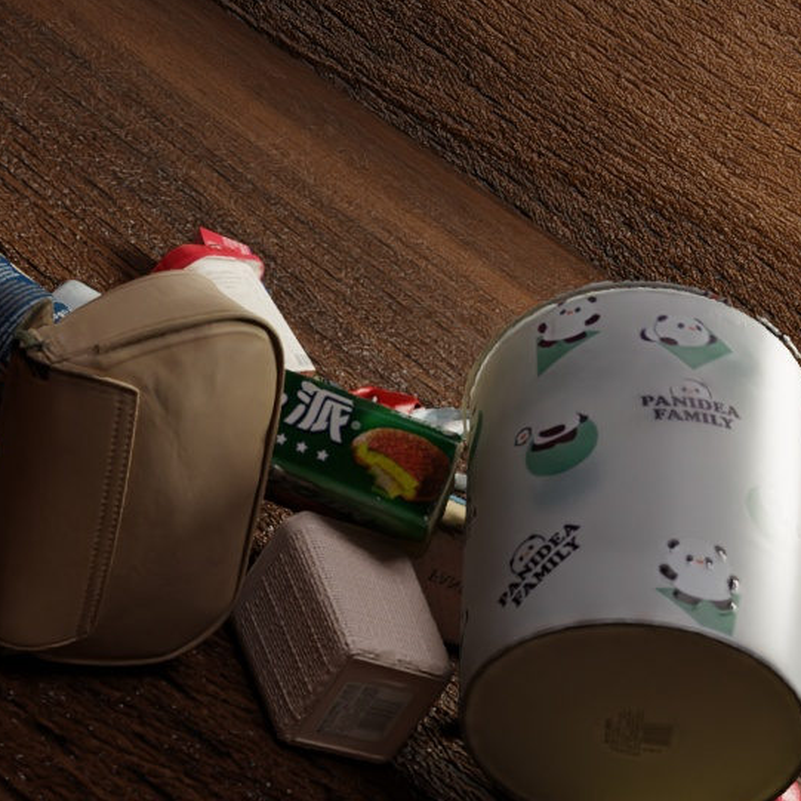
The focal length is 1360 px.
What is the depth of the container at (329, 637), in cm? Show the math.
Endpoints: (341, 523), (343, 755)
Physical span ≈ 13.4 cm
Span in pixels = √((343 − 341)² + (755 − 523)²) = 232 px
Distance = focal length × physical span ÷ span in pixels = 1360 × 13.4 ÷ 232 = 78.6 cm
